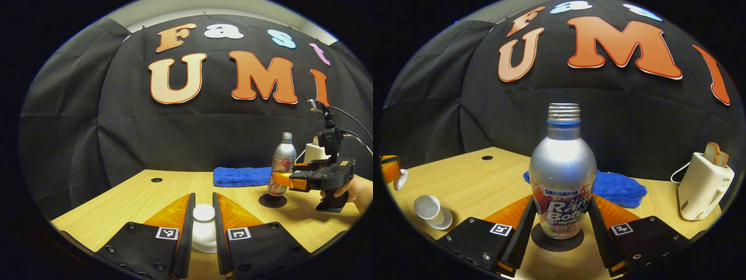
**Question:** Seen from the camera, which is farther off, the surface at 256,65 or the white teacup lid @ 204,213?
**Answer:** the surface at 256,65

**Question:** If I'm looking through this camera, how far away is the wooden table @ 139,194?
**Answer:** about 40.4 cm

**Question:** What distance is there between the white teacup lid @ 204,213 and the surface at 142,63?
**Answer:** about 80.7 cm

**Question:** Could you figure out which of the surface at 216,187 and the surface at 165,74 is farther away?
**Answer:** the surface at 165,74

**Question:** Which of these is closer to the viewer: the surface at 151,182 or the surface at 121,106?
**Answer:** the surface at 151,182

